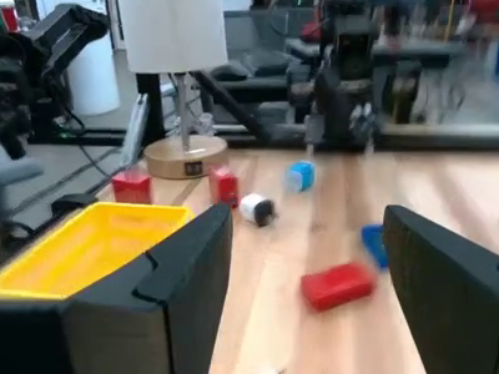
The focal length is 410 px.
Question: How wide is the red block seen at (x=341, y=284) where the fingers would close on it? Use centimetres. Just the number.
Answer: 3.2

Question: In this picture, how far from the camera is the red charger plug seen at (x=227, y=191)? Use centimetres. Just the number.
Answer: 53.9

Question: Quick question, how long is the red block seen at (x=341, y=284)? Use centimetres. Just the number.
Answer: 6.7

